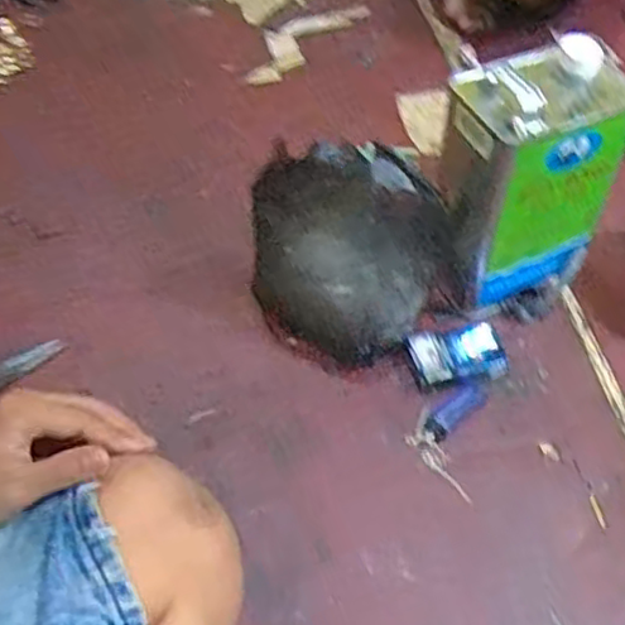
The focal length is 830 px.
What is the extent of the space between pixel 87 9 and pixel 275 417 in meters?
0.866

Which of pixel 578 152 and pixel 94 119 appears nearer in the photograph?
pixel 578 152

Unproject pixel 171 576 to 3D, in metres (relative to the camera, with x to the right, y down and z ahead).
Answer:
(-0.082, 0.156, 0.502)

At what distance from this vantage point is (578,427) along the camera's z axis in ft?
2.677

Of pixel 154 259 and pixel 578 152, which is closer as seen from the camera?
pixel 578 152

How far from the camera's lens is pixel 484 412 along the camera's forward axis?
825 millimetres

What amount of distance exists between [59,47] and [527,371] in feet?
3.177

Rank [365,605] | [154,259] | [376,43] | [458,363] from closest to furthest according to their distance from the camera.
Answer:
[365,605] < [458,363] < [154,259] < [376,43]

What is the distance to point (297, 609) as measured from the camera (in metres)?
0.705

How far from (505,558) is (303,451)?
227 mm

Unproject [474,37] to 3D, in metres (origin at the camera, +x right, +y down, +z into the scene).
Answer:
(0.266, -0.452, 1.348)

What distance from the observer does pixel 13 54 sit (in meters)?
1.360

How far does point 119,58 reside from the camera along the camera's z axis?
1.392 metres

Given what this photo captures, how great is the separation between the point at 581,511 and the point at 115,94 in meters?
1.045

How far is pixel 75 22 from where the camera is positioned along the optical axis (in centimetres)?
139.7

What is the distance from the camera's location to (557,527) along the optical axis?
0.739 metres

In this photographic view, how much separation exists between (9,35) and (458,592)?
3.765 ft

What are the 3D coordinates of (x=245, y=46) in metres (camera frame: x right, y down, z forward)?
(-0.111, -0.453, 1.445)

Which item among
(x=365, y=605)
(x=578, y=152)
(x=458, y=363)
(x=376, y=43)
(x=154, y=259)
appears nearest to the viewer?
(x=365, y=605)

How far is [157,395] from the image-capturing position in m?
0.874

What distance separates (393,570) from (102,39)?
1015mm

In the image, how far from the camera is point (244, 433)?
846 millimetres
